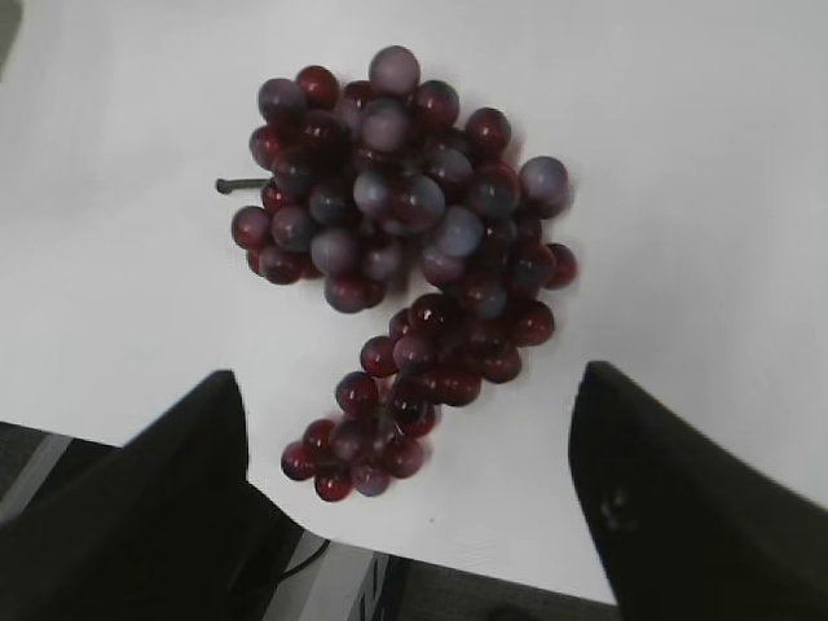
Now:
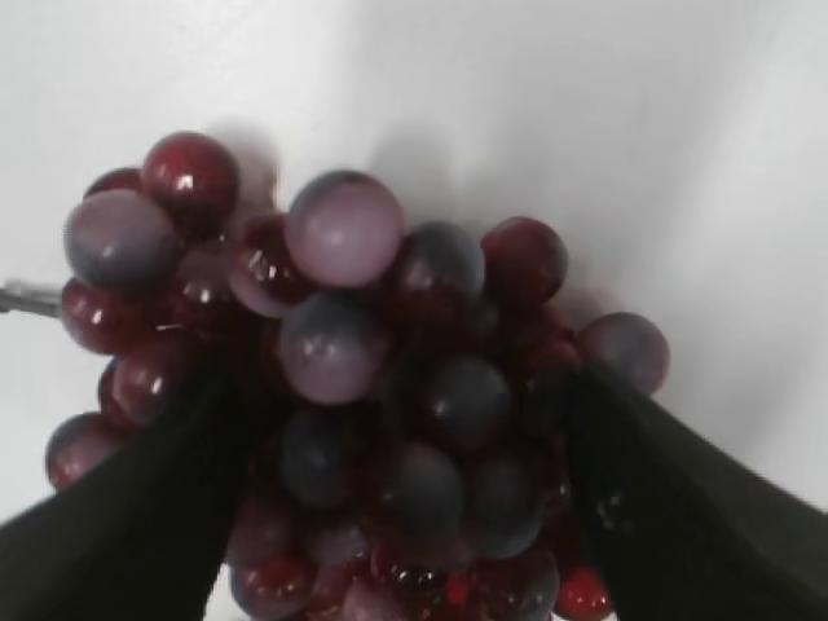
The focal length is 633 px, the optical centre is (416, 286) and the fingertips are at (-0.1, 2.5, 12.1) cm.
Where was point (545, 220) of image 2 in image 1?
[498, 108]
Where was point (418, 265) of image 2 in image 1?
[423, 90]
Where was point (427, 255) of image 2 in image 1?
[427, 86]
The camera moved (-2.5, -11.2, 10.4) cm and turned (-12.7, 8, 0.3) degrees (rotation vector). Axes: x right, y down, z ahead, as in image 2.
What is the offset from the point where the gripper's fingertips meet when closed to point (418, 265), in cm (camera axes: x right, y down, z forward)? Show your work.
Match in image 1: (423, 90)
Lens distortion: small
Corrected for the turn = (423, 90) rotated by (12.7, -8, -0.3) degrees = (328, -81)
Parallax in y = -81 - 265 = -346 px
Pixels from centre = -81 - 286 = -367 px
Depth = (focal length × move down - pixels from centre × move ahead) / parallax = (633 × (-11.2) - (-367) × 10.4) / (-346) = (-7089.6 - (-3816.8)) / (-346) = -3272.8 / (-346) = 9.5 cm
Right of the camera = (x - centre x) × depth / focal length = (418 - 416) × 9.5 / 633 = 0.0 cm
Down from the camera = (y - centre y) × depth / focal length = (265 - 286) × 9.5 / 633 = -0.3 cm
From the fingertips = (right, down, depth) - fingertips = (0.0, -0.3, 9.5) - (-0.1, 2.5, 12.1) = (0.1, -2.8, -2.6) cm
Between the fingers? no
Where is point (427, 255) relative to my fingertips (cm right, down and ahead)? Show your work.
Match in image 1: (427, 86)
Lens distortion: small
Corrected for the turn = (427, 86) rotated by (12.7, -8, -0.3) degrees = (333, -85)
Parallax in y = -85 - 255 = -340 px
Pixels from centre = -85 - 286 = -371 px
Depth = (focal length × move down - pixels from centre × move ahead) / parallax = (633 × (-11.2) - (-371) × 10.4) / (-340) = (-7089.6 - (-3858.4)) / (-340) = -3231.2 / (-340) = 9.5 cm
Right of the camera = (x - centre x) × depth / focal length = (427 - 416) × 9.5 / 633 = 0.2 cm
Down from the camera = (y - centre y) × depth / focal length = (255 - 286) × 9.5 / 633 = -0.5 cm
From the fingertips = (right, down, depth) - fingertips = (0.2, -0.5, 9.5) - (-0.1, 2.5, 12.1) = (0.3, -3.0, -2.6) cm
Between the fingers? no
